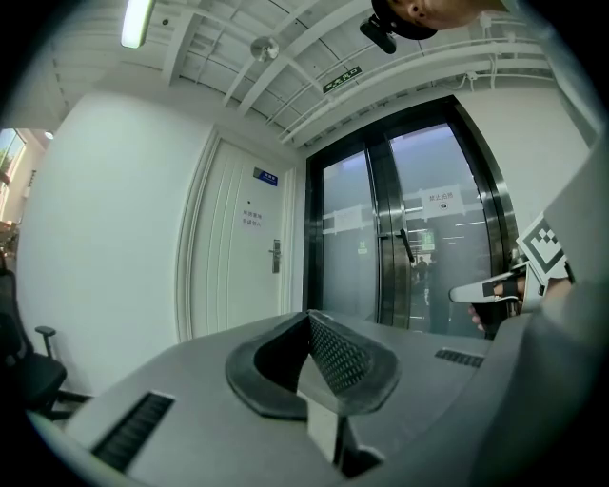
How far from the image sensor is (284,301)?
1367 mm

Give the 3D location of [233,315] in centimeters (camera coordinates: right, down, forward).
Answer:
(-58.4, 60.8, 104.9)

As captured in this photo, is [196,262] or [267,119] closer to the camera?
[196,262]

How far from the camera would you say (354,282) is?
4.217ft

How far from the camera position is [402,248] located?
99.9 cm

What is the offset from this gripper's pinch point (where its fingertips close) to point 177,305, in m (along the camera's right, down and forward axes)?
(-0.856, 0.373, 0.621)

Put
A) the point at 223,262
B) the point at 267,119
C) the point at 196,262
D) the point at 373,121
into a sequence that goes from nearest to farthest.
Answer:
the point at 196,262, the point at 223,262, the point at 373,121, the point at 267,119

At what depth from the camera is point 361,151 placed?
1380mm

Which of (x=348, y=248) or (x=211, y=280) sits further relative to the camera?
(x=348, y=248)

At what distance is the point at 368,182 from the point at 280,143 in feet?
3.698

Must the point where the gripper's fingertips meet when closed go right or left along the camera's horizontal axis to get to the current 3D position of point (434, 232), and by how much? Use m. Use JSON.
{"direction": "right", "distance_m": 0.967}

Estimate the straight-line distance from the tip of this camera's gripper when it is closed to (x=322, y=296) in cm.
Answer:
152.3

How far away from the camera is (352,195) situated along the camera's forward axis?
1.417 m

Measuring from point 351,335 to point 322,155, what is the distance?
203.0cm

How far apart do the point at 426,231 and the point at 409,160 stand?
667 mm

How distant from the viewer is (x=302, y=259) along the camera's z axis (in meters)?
1.613

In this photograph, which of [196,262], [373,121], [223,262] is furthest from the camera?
[373,121]

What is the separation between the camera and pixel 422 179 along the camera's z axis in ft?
3.073

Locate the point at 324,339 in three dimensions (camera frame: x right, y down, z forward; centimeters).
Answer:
(1.4, 6.3, 8.2)

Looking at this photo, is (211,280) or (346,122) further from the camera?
(346,122)

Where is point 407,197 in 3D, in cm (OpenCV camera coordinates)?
(86.3, -37.6, 101.3)

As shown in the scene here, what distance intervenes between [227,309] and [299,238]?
3.299 ft

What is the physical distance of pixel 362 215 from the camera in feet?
4.309

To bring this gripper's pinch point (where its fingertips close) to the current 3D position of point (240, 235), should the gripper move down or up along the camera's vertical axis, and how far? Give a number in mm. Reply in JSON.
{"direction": "up", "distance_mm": 114}

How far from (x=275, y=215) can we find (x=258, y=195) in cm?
26.4

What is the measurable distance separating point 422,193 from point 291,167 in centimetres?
140.1

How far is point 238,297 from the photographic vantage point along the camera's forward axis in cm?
109.8
